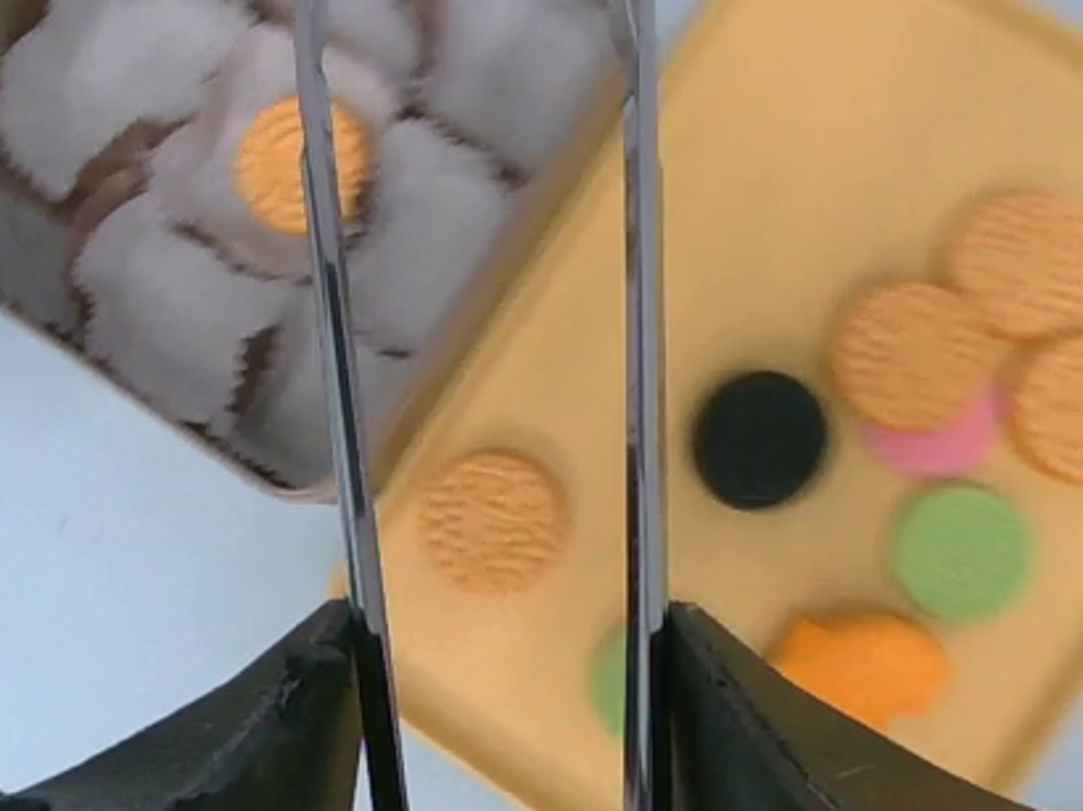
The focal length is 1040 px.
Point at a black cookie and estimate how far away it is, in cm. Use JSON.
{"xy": [762, 429], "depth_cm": 33.2}
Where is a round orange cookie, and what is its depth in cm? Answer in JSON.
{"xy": [915, 352], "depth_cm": 32.0}
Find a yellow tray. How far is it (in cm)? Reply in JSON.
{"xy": [857, 85], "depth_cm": 34.1}
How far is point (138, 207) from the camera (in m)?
0.357
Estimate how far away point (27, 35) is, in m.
0.343
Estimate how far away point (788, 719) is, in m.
0.098
